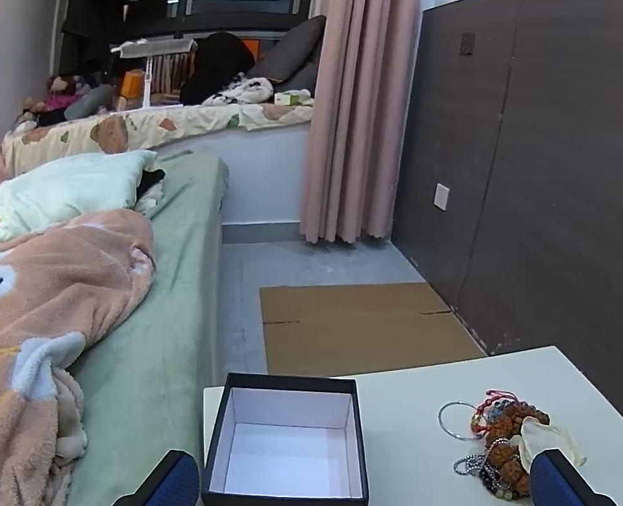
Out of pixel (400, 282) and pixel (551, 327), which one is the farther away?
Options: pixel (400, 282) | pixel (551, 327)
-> pixel (400, 282)
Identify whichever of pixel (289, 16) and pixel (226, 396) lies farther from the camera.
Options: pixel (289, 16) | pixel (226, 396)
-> pixel (289, 16)
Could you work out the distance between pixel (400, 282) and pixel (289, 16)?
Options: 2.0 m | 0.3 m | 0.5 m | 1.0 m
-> 2.0 m
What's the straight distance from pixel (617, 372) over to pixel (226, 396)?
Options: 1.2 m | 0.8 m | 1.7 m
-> 0.8 m
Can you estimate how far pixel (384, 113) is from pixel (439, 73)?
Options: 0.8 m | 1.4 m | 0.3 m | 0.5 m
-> 0.3 m
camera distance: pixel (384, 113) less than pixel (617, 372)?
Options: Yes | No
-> No
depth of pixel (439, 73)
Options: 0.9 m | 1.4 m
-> 1.4 m
